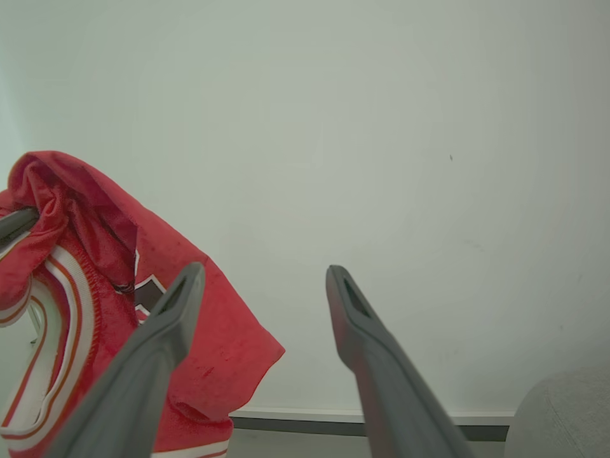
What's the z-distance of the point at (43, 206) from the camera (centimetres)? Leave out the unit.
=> 17.9
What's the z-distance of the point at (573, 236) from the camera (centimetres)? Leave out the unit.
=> 53.6
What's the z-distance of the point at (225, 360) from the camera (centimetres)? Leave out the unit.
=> 22.7
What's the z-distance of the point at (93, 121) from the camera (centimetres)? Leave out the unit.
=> 66.0
